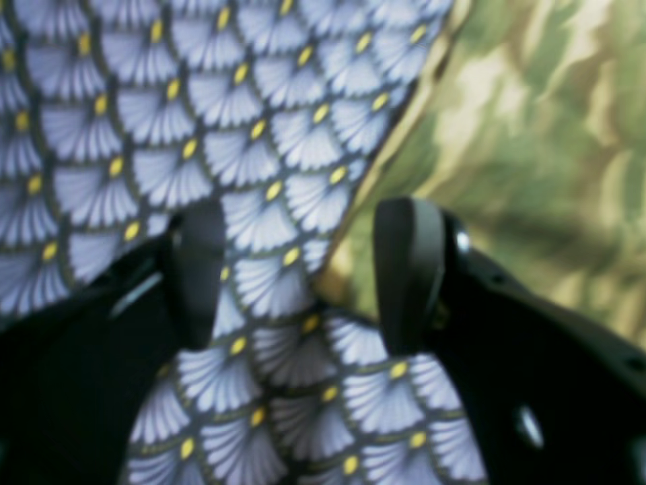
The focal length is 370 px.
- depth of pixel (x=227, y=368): 13 cm
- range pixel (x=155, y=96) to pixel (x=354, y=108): 8 cm
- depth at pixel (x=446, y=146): 15 cm
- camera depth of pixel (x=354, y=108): 16 cm
